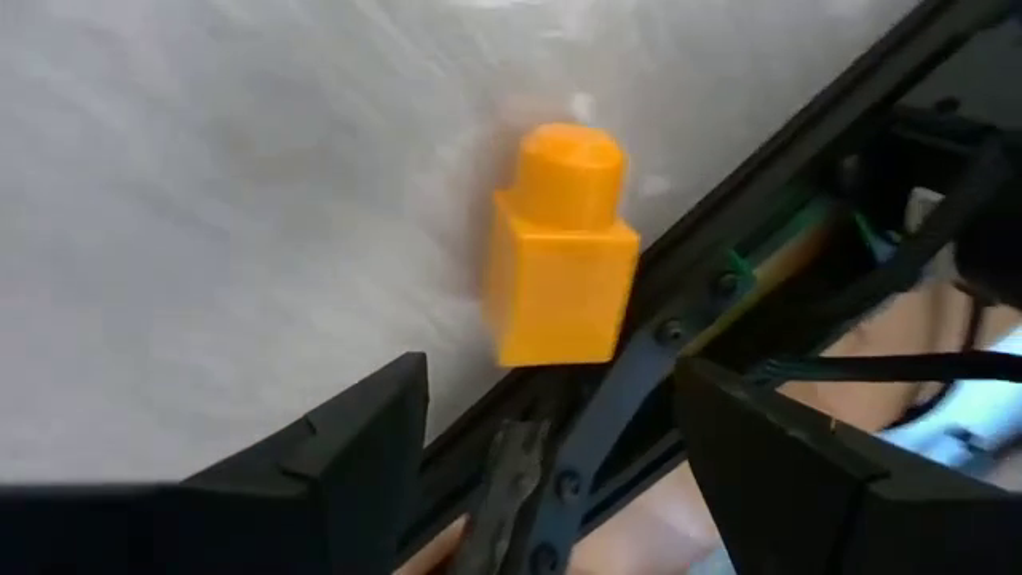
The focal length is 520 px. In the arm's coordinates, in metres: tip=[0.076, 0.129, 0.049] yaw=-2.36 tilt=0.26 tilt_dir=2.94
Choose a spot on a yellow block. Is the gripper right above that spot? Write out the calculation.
Yellow block: at (562, 240)
Spot straight below the gripper: (533, 299)
Gap right in the image ≈ 0.007 m
Gap up in the image ≈ 0.016 m
Image right, in the arm's axes = (cos(yaw), sin(yaw)) = (cos(-2.36), sin(-2.36)) = (-0.710, -0.704)
Image up, in the arm's axes = (-sin(yaw), cos(yaw)) = (0.704, -0.710)
Move = gap right × image right + gap up × image up = 0.007 × (-0.710, -0.704) + 0.016 × (0.704, -0.710) = (0.006, -0.016) m
New position = tip + move = (0.076, 0.129) + (0.006, -0.016) = (0.082, 0.113) m
Distance to move = √(0.006² + (-0.016)²) = 0.017 m
Lined up (within 0.02 m)? 0.017 < 0.02, so yes
